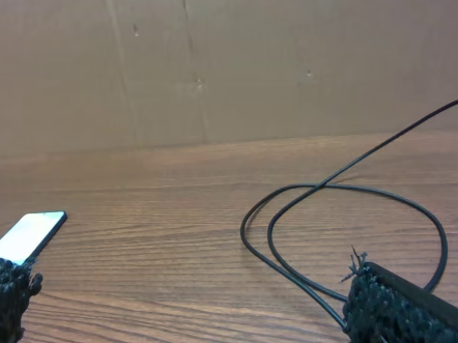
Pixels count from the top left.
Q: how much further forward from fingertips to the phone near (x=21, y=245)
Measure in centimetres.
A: around 28.0 cm
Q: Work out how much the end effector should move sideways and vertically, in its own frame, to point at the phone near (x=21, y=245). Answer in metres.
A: 0.228 m to the left; 0.221 m down
